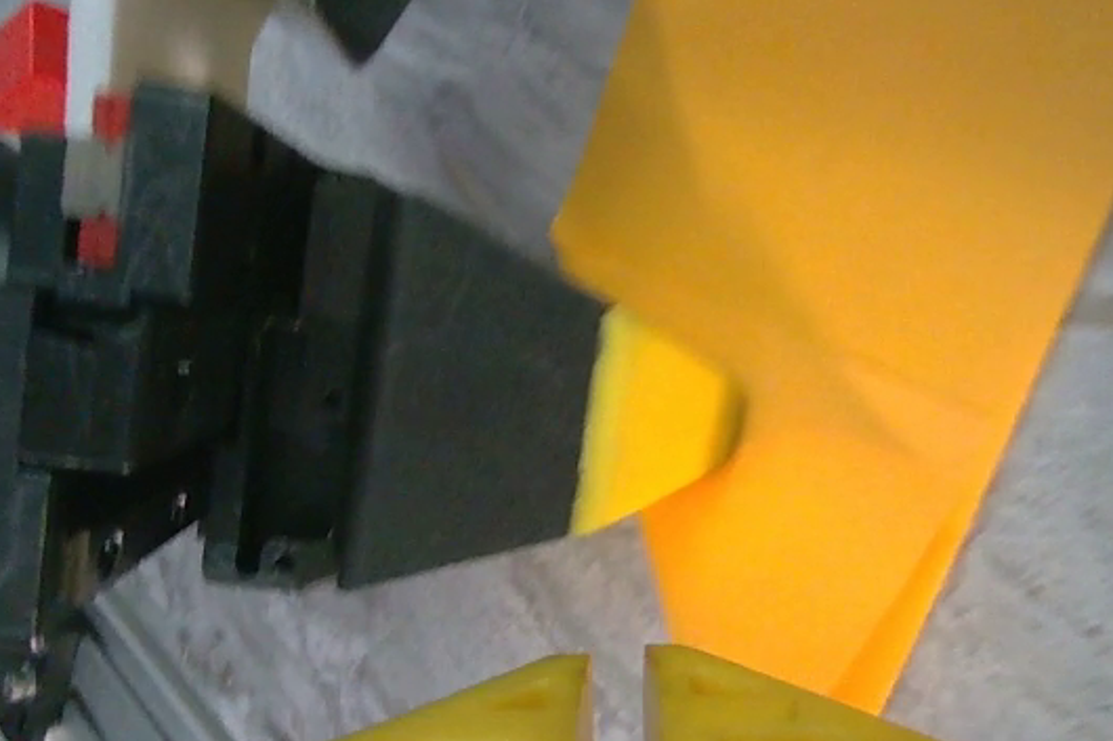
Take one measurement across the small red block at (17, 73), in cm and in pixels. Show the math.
Real span ~ 4.3 cm
Edge pixels: (17, 13), (17, 131)
Apparent span = 131 - 13 = 118 px
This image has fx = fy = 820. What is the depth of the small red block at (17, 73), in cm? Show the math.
Depth = focal length * real span / apparent span = 820 * 4.3 / 118 = 29.9 cm
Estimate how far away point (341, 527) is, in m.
0.122
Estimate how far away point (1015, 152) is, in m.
0.125
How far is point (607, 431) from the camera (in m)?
0.122
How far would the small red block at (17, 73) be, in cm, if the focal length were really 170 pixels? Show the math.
Depth = focal length * real span / apparent span = 170 * 4.3 / 118 = 6.2 cm
